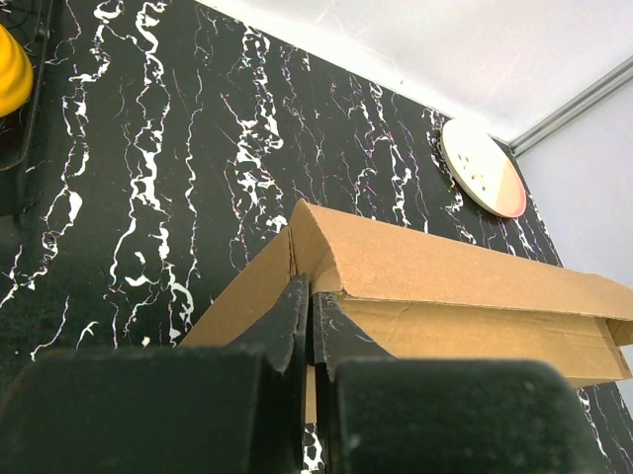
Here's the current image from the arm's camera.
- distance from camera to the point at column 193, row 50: 45 cm.
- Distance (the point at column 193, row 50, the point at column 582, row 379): 48 cm.
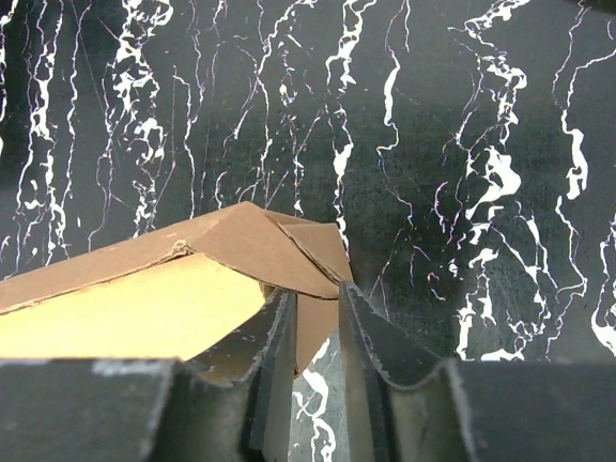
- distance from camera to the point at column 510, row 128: 32 cm.
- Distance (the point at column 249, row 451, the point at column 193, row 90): 38 cm.
